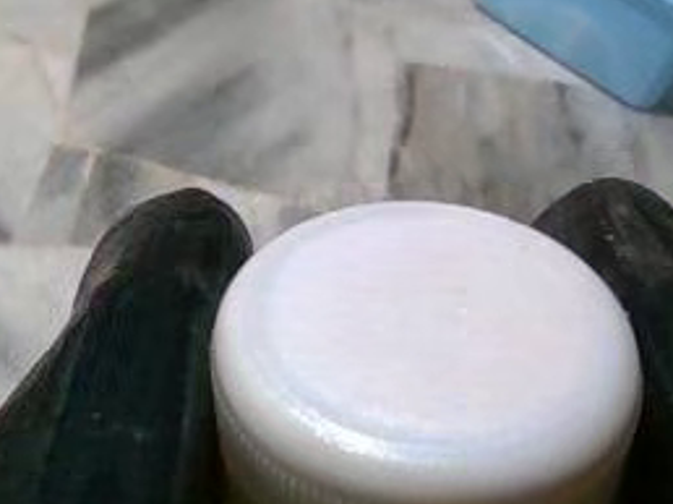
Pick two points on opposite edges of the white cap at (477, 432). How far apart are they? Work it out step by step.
True span ≈ 2.4 cm
Endpoints: (220, 432), (629, 432)
Apparent span = 629 - 220 = 409 px
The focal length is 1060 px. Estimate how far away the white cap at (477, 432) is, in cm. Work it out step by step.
Depth = focal length * true span / apparent span = 1060 * 2.4 / 409 = 6.2 cm
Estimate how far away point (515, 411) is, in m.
0.061
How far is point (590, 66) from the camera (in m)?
1.269
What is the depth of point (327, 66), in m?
1.220
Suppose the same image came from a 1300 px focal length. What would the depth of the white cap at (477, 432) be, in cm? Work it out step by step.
Depth = focal length * true span / apparent span = 1300 * 2.4 / 409 = 7.6 cm
